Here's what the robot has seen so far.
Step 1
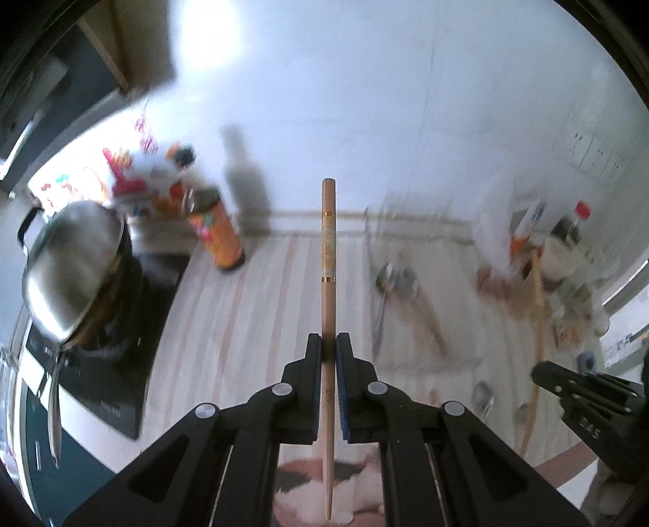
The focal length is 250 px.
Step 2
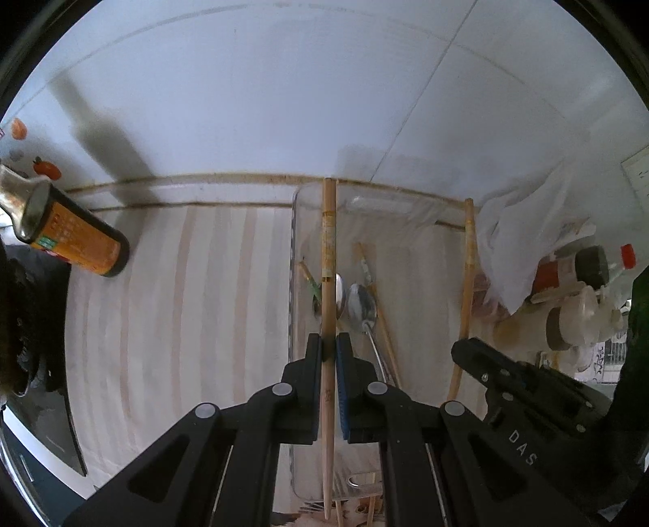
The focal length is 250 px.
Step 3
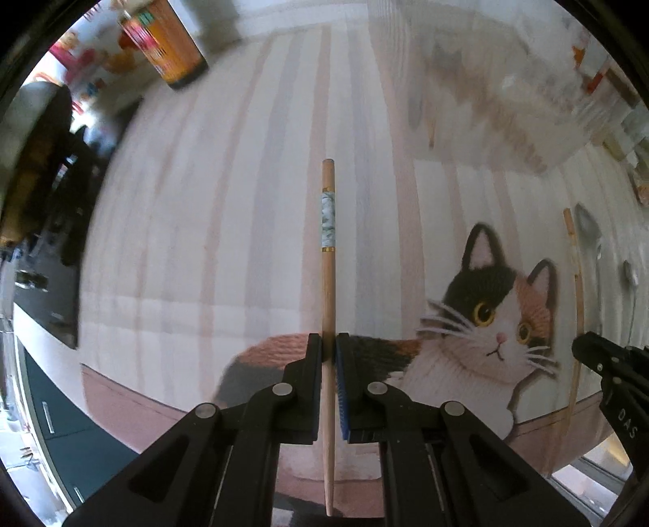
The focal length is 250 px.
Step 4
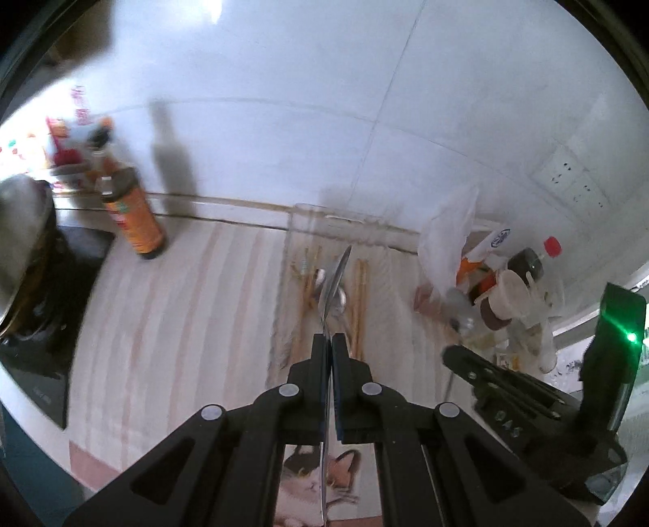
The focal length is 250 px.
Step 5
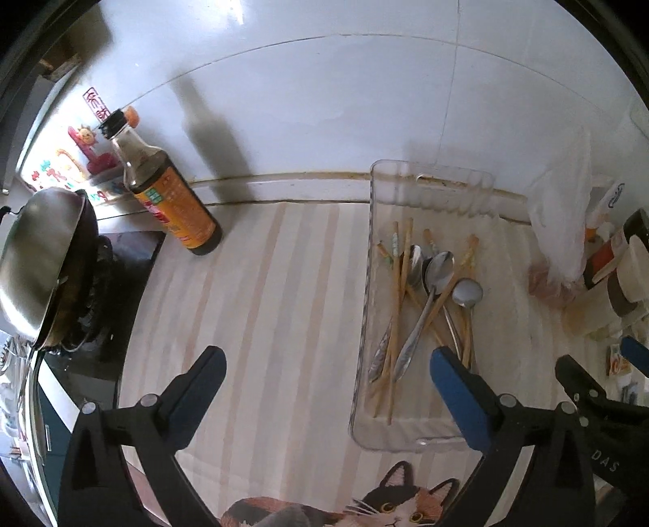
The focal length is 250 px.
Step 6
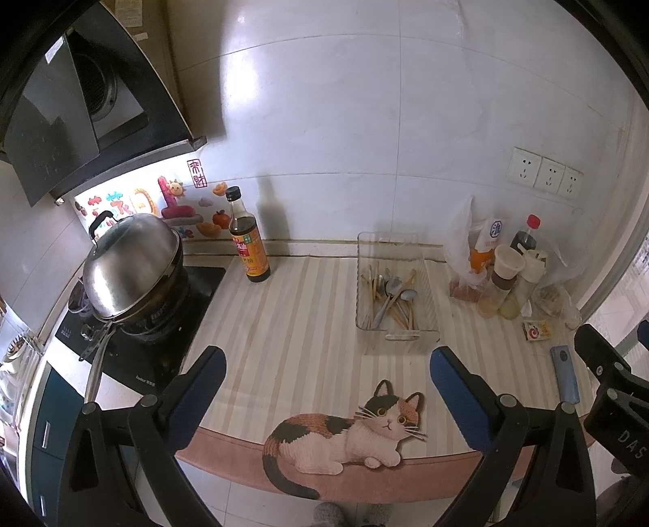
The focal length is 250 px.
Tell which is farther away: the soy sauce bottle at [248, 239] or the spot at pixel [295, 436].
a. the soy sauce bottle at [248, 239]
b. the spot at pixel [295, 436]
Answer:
a
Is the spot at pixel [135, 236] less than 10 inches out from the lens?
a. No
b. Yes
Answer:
a
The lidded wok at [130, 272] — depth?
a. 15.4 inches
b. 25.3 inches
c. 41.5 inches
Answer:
a
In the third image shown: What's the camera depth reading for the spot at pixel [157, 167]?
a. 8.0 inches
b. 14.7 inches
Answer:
a
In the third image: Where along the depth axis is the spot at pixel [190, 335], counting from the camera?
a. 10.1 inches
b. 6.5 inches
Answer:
b
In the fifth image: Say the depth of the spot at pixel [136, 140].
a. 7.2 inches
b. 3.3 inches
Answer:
a
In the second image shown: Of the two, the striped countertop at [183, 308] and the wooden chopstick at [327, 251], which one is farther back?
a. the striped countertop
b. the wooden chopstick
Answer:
a
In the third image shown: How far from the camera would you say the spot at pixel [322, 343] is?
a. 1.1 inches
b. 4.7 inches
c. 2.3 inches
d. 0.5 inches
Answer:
b
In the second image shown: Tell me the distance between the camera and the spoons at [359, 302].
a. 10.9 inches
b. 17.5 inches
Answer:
a
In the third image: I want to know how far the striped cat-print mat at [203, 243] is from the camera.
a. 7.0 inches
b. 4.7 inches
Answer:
a
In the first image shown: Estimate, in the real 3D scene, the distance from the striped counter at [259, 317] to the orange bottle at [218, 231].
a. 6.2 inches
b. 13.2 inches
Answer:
a
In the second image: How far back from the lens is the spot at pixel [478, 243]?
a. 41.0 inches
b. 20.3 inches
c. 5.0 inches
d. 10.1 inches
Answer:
d
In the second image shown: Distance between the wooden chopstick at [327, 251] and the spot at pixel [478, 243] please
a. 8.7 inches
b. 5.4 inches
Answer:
a
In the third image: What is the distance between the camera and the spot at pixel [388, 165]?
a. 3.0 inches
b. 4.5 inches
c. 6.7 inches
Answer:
c
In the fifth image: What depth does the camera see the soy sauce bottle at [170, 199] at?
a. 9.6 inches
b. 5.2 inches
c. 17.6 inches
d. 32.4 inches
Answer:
a
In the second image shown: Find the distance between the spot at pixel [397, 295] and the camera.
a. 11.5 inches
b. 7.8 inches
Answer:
a
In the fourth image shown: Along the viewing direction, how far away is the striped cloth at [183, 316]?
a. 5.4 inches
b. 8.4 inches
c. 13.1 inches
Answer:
c
